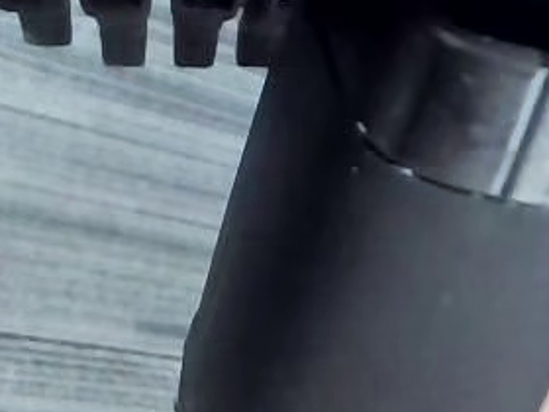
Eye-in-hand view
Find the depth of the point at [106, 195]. Somewhere near 0.536 m.
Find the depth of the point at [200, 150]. Somewhere near 0.588 m.
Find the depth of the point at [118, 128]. Somewhere near 0.551 m.
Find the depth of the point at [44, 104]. Somewhere near 0.520 m.
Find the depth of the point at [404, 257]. Somewhere near 0.045 m.
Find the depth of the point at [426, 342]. Somewhere near 0.048 m.
